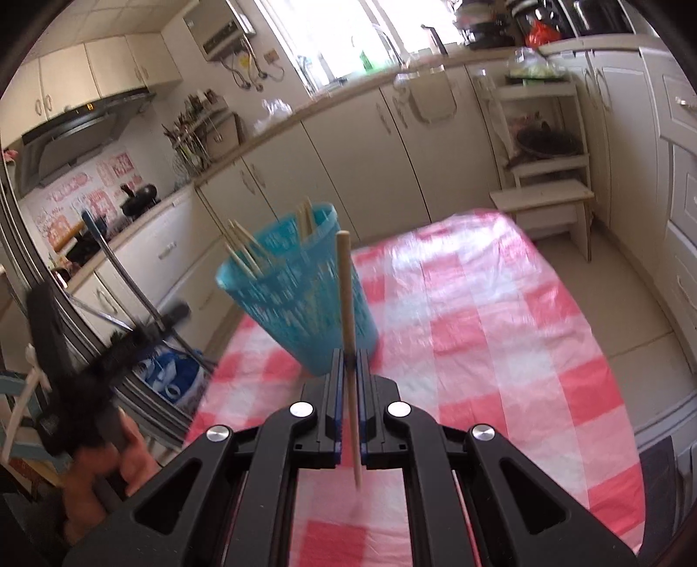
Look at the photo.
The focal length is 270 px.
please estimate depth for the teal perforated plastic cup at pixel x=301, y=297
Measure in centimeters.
22.1 cm.
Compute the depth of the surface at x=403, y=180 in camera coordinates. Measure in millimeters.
1115 mm.
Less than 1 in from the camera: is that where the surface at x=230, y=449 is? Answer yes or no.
No.
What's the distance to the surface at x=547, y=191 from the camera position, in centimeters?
69.1 cm.
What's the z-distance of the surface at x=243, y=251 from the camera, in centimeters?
28.6 cm.
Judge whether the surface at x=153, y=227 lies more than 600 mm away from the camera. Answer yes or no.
Yes.
